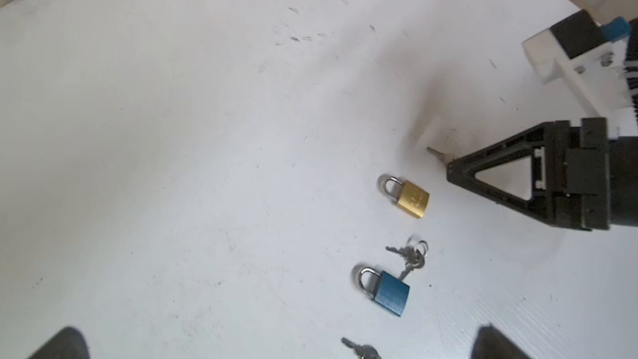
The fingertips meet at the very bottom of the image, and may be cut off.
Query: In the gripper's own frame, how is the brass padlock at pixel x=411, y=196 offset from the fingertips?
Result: 120mm to the right, 117mm down and 223mm forward
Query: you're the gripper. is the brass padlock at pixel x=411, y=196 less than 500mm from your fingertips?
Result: Yes
